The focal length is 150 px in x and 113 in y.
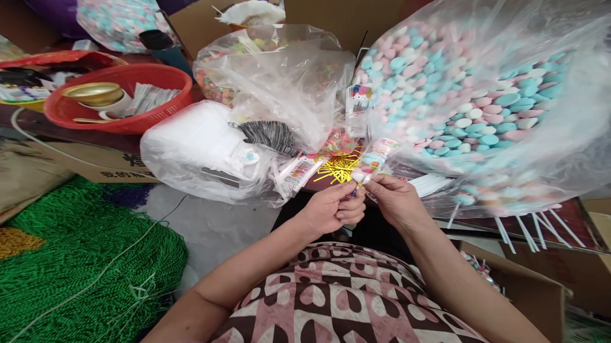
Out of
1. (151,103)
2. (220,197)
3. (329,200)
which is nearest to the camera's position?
(329,200)

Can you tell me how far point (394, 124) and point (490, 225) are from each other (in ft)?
1.11

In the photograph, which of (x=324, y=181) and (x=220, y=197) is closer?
(x=220, y=197)

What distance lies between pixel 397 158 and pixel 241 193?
0.34m

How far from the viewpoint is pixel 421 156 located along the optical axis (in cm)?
32.7

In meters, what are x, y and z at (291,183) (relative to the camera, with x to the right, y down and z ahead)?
(-0.025, 0.034, 0.317)

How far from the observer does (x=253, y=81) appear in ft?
0.96

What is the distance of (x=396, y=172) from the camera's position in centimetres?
34.6

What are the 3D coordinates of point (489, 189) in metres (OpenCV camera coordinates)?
(0.360, 0.045, 0.289)

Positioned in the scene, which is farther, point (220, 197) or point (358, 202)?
point (220, 197)

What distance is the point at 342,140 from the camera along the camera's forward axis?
334 millimetres

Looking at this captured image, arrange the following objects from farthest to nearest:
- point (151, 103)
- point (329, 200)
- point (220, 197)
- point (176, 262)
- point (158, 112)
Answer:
point (176, 262) > point (151, 103) > point (158, 112) > point (220, 197) > point (329, 200)

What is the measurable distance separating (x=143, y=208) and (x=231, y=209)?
57.1 cm

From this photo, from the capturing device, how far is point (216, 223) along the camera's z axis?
863 mm

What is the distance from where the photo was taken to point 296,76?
0.33 metres

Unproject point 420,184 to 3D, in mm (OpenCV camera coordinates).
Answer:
(256, 36, 327)

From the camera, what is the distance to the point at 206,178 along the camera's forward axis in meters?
0.33

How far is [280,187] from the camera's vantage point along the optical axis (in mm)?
306

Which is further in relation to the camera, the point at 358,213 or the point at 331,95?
the point at 331,95

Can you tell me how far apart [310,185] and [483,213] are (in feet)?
1.01

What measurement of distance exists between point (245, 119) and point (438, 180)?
47.2 cm

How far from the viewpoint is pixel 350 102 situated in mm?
348

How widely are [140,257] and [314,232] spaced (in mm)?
1021
